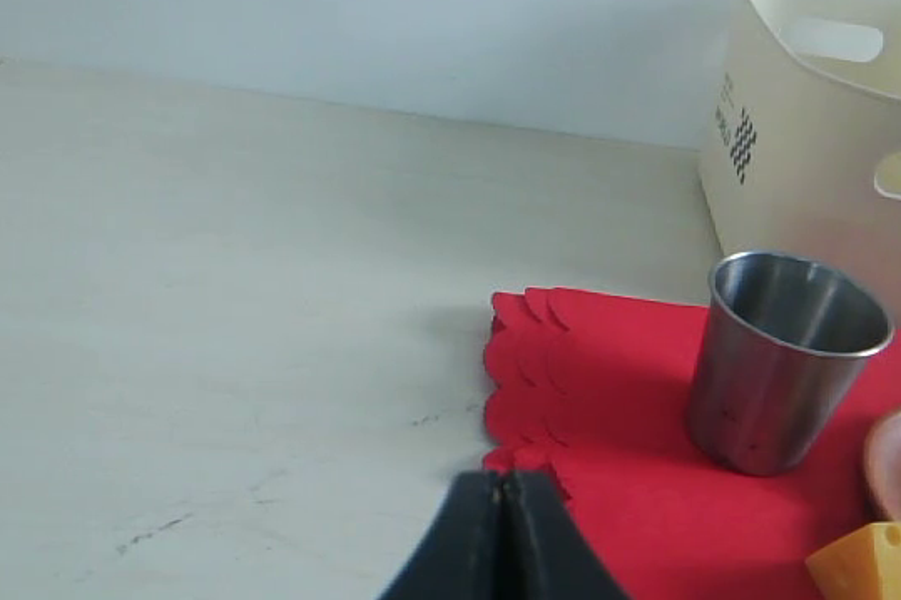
Q: how wide the cup at pixel x=786, y=361 is?
A: 6.4 cm
Q: Estimate the physical length of the cup at pixel x=786, y=361 from the picture.
A: 9.8 cm
